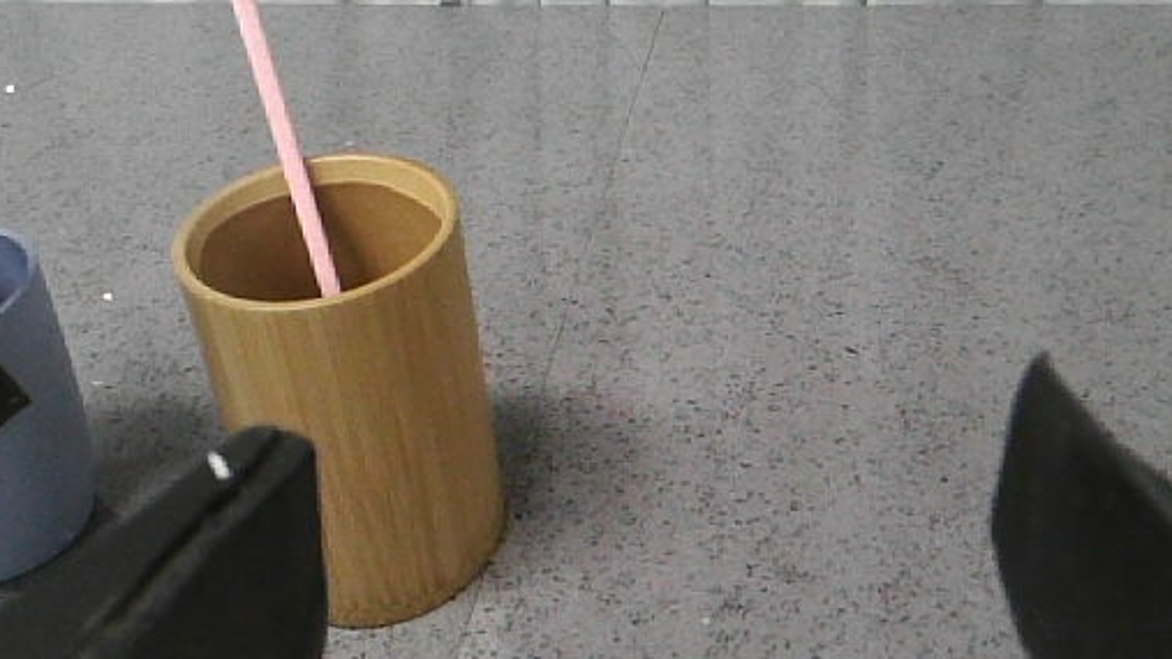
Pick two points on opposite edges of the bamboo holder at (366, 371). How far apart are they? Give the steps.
Real size ≈ 7.5 cm
Opposite edges: (232, 429), (480, 347)
Size in the image = √((480 - 232)² + (429 - 347)²) = 261 px
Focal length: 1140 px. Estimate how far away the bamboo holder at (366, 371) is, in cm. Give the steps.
Depth = focal length × real size / size in the image = 1140 × 7.5 / 261 = 32.8 cm
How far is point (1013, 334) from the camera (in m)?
0.47
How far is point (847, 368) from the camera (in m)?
0.46
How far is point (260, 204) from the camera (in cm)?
36.1
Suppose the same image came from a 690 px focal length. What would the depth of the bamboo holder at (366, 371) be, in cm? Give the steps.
Depth = focal length × real size / size in the image = 690 × 7.5 / 261 = 19.8 cm
